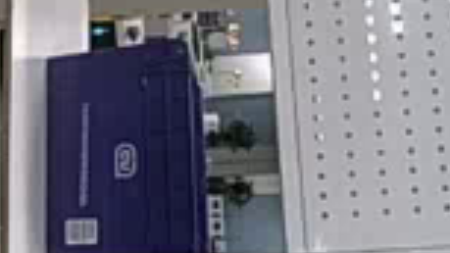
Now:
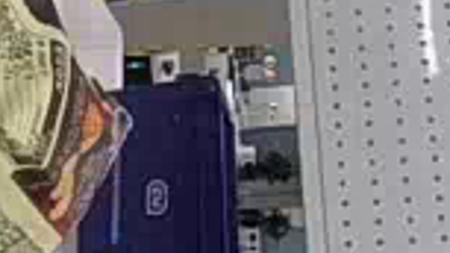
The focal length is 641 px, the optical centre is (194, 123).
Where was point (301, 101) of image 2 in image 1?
[278, 57]
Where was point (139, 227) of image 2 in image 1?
[108, 191]
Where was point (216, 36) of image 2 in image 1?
[181, 2]
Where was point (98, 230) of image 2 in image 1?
[67, 194]
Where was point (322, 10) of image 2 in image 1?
out of view
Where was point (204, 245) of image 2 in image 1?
[173, 207]
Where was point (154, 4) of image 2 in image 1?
out of view
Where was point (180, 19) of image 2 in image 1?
out of view
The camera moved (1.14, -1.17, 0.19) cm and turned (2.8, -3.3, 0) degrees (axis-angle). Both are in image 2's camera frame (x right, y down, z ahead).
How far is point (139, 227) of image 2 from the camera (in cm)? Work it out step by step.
Match in image 1: (108, 191)
Lens distortion: small
Corrected for the turn = (108, 191) rotated by (-2.8, 3.3, 0) degrees = (145, 222)
Disparity in x = 145 − 139 = 6 px, too small to triangulate
Depth by eye ≈ 136.4 cm
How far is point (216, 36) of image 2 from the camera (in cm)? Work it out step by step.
Match in image 1: (181, 2)
Lens distortion: small
Corrected for the turn = (181, 2) rotated by (-2.8, 3.3, 0) degrees = (218, 34)
Disparity in x = 218 − 216 = 2 px, too small to triangulate
Depth by eye ≈ 282.2 cm
